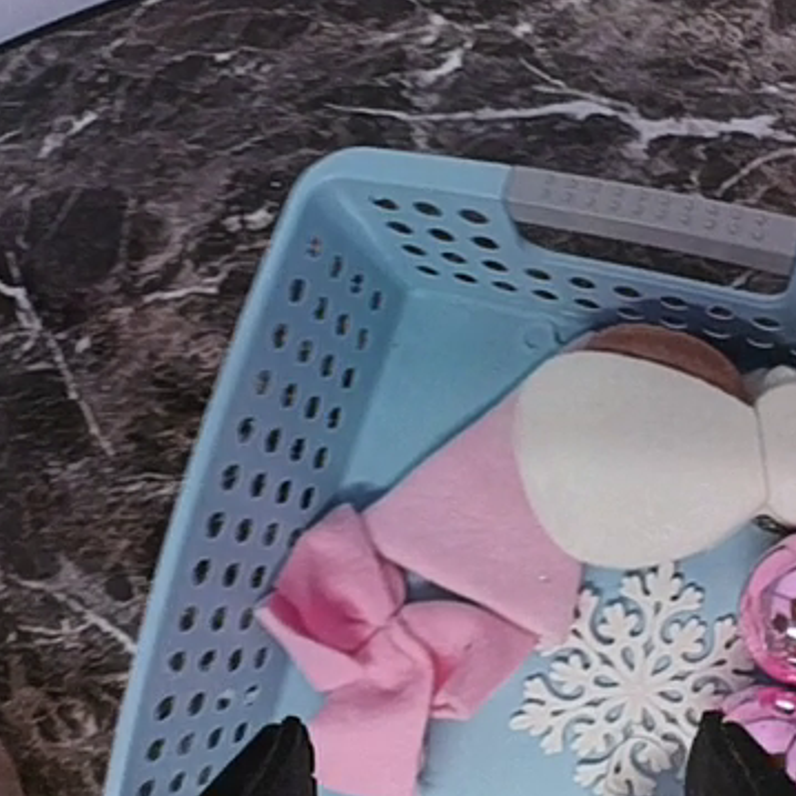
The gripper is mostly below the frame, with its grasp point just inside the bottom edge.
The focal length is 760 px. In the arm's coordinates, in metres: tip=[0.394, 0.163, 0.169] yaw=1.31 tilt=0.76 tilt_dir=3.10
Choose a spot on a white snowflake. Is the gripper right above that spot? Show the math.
White snowflake: at (630, 686)
Where the gripper would land: (595, 666)
Offset right in the image: about 0.012 m
Offset up in the image: about -0.007 m
Image right, in the arm's axes = (cos(yaw), sin(yaw)) = (cos(1.31), sin(1.31)) = (0.258, 0.966)
Image up, in the arm's axes = (-sin(yaw), cos(yaw)) = (-0.966, 0.258)
Move = offset right * image right + offset up * image up = 0.012 * (0.258, 0.966) + (-0.007) * (-0.966, 0.258) = (0.010, 0.010) m
Goal = tip + move = (0.394, 0.163) + (0.010, 0.010) = (0.404, 0.173) m
Length of the move = sqrt(0.010^2 + 0.010^2) = 0.014 m
Lined up (within 0.02 m)? 0.014 < 0.02, so yes
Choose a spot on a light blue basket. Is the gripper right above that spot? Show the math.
Light blue basket: at (402, 304)
Where the gripper would land: (595, 666)
Offset right in the image: about -0.069 m
Offset up in the image: about 0.132 m
Image right, in the arm's axes = (cos(yaw), sin(yaw)) = (cos(1.31), sin(1.31)) = (0.258, 0.966)
Image up, in the arm's axes = (-sin(yaw), cos(yaw)) = (-0.966, 0.258)
Move = offset right * image right + offset up * image up = -0.069 * (0.258, 0.966) + 0.132 * (-0.966, 0.258) = (-0.145, -0.033) m
Goal = tip + move = (0.394, 0.163) + (-0.145, -0.033) = (0.249, 0.130) m
Length of the move = sqrt((-0.145)^2 + (-0.033)^2) = 0.149 m
Lined up (within 0.02 m)? 0.149 >= 0.02, so no
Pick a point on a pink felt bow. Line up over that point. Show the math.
Pink felt bow: at (393, 666)
Where the gripper would land: (595, 666)
Offset right in the image: about -0.065 m
Offset up in the image: about 0.000 m
Image right, in the arm's axes = (cos(yaw), sin(yaw)) = (cos(1.31), sin(1.31)) = (0.258, 0.966)
Image up, in the arm's axes = (-sin(yaw), cos(yaw)) = (-0.966, 0.258)
Move = offset right * image right + offset up * image up = -0.065 * (0.258, 0.966) + 0.000 * (-0.966, 0.258) = (-0.017, -0.063) m
Goal = tip + move = (0.394, 0.163) + (-0.017, -0.063) = (0.377, 0.100) m
Length of the move = sqrt((-0.017)^2 + (-0.063)^2) = 0.065 m
Lined up before the move (within 0.02 m)? 0.065 >= 0.02, so no
